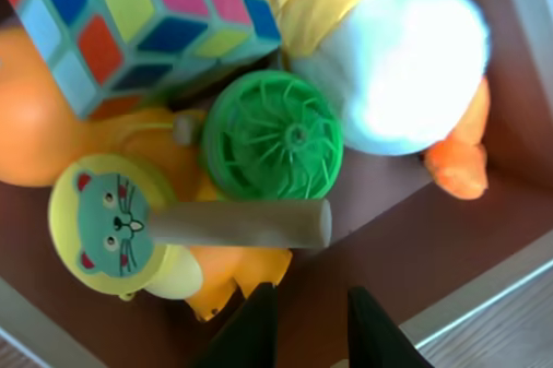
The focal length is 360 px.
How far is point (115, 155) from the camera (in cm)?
12.4
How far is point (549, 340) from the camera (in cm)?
28.6
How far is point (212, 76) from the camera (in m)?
0.133
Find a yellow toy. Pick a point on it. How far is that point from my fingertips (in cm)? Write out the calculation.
Where the fingertips would meet: pixel (310, 297), depth ≈ 9.5 cm
Yellow toy: pixel (112, 188), depth ≈ 12.5 cm
Ahead = object depth − fingertip depth = 12.5 − 9.5 = 3.0 cm
Right of the fingertips ≈ -7.0 cm
Down from the fingertips ≈ -2.8 cm
Total distance = √(ahead² + right² + down²) = √(3.0² + (-7.0)² + (-2.8)²) = 8.1 cm
